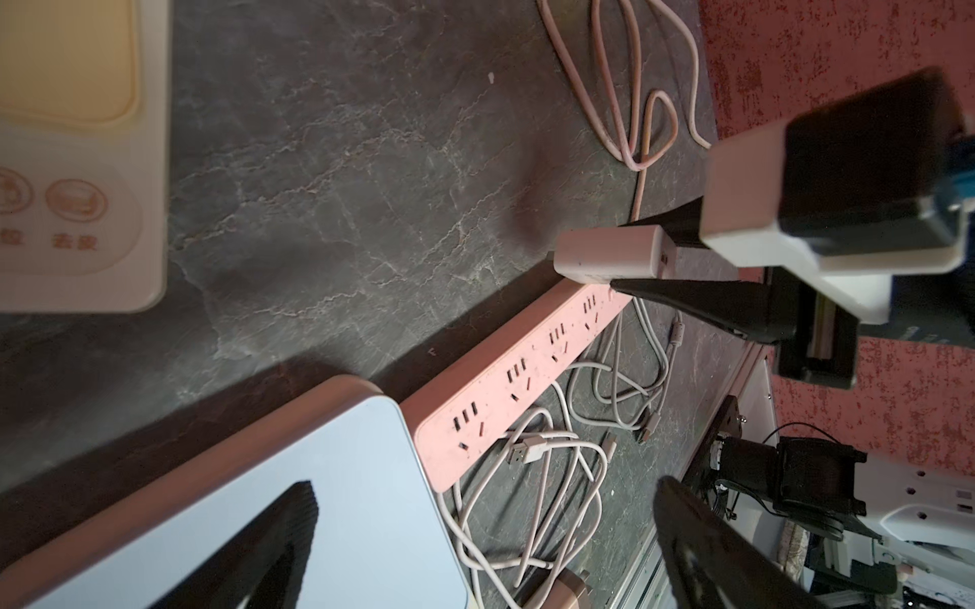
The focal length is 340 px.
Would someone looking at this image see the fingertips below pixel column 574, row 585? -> no
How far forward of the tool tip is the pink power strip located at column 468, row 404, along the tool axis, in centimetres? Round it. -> 8 cm
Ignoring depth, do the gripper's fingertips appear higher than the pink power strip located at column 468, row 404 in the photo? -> no
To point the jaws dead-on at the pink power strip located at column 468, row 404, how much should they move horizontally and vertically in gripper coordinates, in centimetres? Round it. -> 1 cm left / 4 cm down
